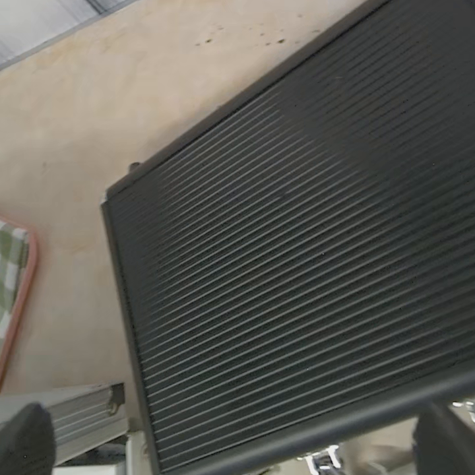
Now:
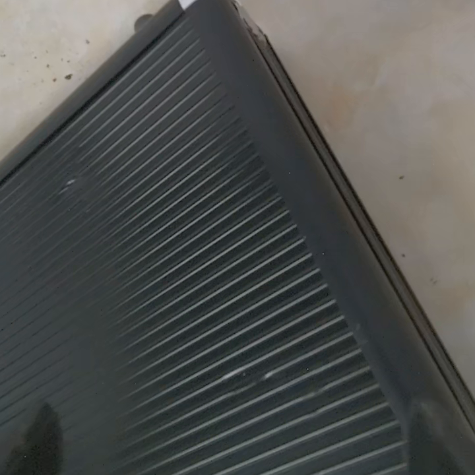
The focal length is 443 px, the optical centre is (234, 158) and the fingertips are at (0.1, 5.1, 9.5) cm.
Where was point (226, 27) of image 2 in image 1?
out of view
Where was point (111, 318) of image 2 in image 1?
[371, 174]
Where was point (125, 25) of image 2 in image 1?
[338, 0]
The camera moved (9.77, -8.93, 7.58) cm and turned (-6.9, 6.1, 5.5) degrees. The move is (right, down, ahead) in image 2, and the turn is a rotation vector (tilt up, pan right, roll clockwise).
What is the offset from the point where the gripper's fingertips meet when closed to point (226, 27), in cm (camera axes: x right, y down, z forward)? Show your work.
Same point in image 1: out of view, so can't triangulate
Estimated depth ≈ 16.4 cm
Right of the camera ≈ -0.3 cm
Down from the camera ≈ -4.5 cm
From the fingertips = (right, down, depth) - fingertips = (-0.3, -4.5, 16.4) - (0.1, 5.1, 9.5) = (-0.4, -9.6, 6.9) cm
If I closed now, would that point be between the fingertips? no
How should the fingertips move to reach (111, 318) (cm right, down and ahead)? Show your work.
Same point in image 1: (371, 174)
Lens distortion: small
With the camera's turn undone = (371, 174) rotated by (6.9, -6.1, -5.5) degrees = (320, 110)
Shift in x = 320 - 111 = 209 px
Pixels from centre = 320 - 234 = 86 px
Depth = (focal length · move right - pixels from centre · move ahead) / shift = (443 · 9.77 - 86 · 7.58) / 209 = (4328.11 - 651.88) / 209 = 3676.23 / 209 = 17.6 cm
Right of the camera ≈ -4.9 cm
Down from the camera ≈ 5.9 cm
From the fingertips = (right, down, depth) - fingertips = (-4.9, 5.9, 17.6) - (0.1, 5.1, 9.5) = (-5.0, 0.8, 8.1) cm
If I closed now, would that point be between the fingertips? no
